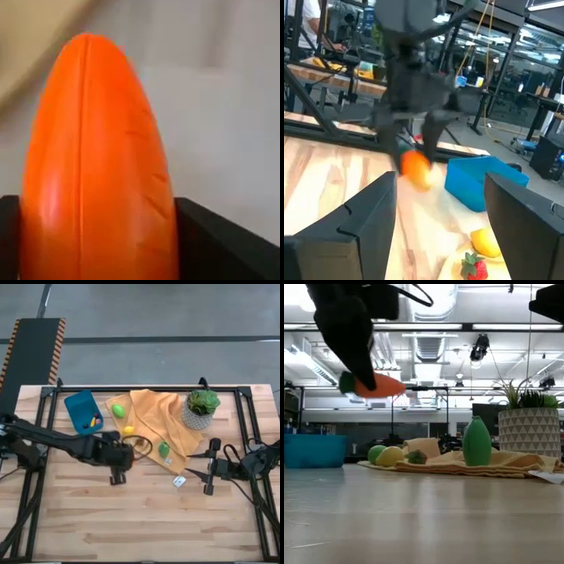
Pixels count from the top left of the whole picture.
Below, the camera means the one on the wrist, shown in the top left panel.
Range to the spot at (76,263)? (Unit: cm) 8.7 cm
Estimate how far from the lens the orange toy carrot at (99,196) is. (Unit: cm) 9.0 cm
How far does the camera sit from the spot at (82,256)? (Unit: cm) 8.8 cm
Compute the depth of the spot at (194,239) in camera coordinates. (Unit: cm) 9.1 cm
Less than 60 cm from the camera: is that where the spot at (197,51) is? yes
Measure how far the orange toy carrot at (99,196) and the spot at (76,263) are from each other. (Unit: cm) 1.4 cm
